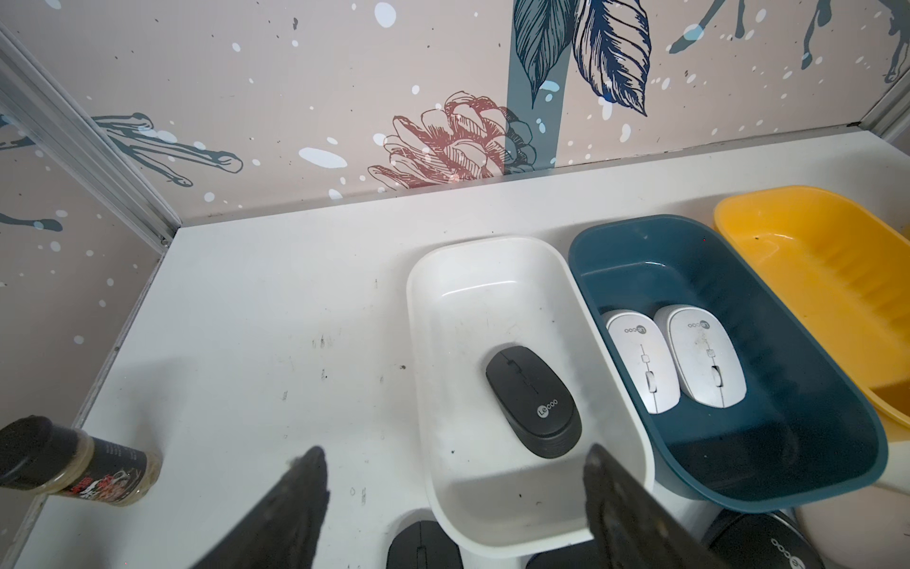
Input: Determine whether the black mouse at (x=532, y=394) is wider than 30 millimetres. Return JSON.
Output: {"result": true}
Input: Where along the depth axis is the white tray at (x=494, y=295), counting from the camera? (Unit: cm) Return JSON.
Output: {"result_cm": 37.8}
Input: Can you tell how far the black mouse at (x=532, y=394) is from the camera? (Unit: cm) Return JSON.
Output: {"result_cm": 28.3}
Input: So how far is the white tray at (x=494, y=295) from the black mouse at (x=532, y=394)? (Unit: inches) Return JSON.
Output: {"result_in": 4.9}
